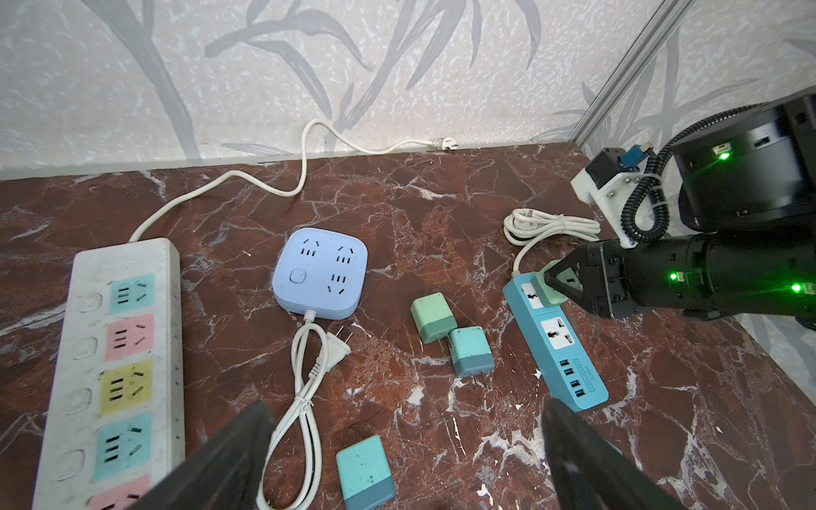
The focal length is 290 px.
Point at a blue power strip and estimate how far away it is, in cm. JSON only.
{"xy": [576, 385], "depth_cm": 32.1}
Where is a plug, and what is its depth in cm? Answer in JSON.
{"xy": [338, 347], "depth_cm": 30.4}
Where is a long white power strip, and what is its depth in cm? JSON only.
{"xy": [114, 426], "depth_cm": 22.3}
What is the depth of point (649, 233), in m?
0.247
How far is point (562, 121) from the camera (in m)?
0.676
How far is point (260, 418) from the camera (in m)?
0.090
